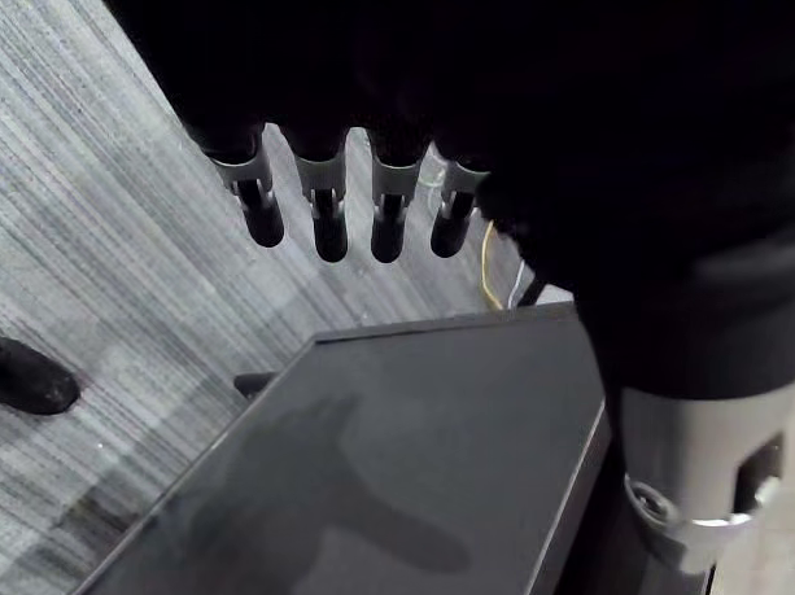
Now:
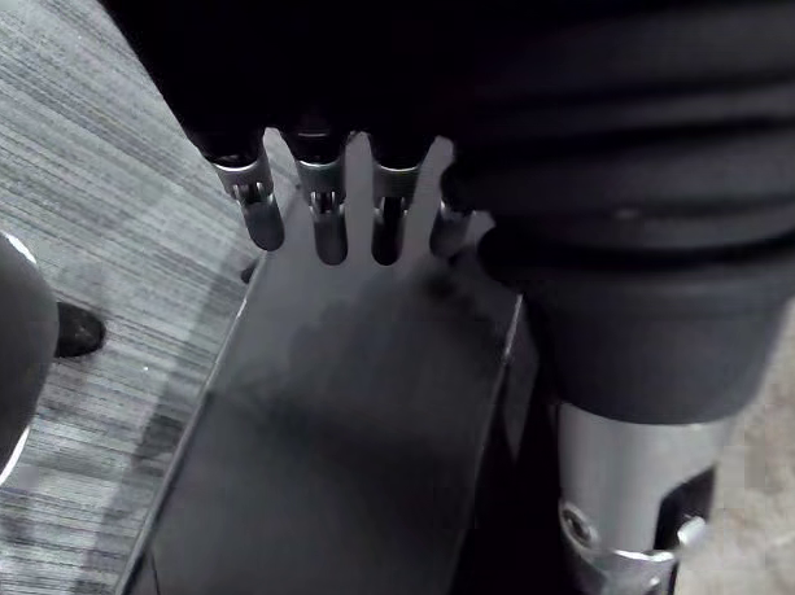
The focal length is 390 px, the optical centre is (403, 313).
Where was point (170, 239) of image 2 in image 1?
[183, 329]
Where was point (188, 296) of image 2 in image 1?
[175, 385]
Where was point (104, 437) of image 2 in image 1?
[23, 506]
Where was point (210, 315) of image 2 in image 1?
[189, 409]
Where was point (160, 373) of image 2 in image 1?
[112, 454]
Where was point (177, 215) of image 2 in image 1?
[199, 311]
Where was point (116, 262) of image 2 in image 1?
[122, 335]
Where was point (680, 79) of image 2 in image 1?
on the gripper
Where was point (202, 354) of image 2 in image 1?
[163, 446]
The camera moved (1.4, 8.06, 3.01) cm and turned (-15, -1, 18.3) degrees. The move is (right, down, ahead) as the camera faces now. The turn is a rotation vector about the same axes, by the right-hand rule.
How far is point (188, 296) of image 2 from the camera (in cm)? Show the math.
In image 1: (175, 385)
Lens distortion: small
Without the rotation = (175, 385) rotated by (15, 1, -18.3) degrees = (209, 347)
Disparity in y = 347 − 296 = 51 px
Pixels from centre = 347 − 313 = 34 px
Depth = (focal length × move down − pixels from centre × move ahead) / disparity = (390 × 8.06 − 34 × 3.01) / 51 = (3143.4 − 102.34) / 51 = 3041.06 / 51 = 59.6 cm
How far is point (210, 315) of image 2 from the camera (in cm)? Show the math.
In image 1: (189, 409)
Lens distortion: small
Without the rotation = (189, 409) rotated by (15, 1, -18.3) degrees = (231, 364)
Disparity in y = 364 − 315 = 49 px
Pixels from centre = 364 − 313 = 51 px
Depth = (focal length × move down − pixels from centre × move ahead) / disparity = (390 × 8.06 − 51 × 3.01) / 49 = (3143.4 − 153.51) / 49 = 2989.89 / 49 = 61.0 cm
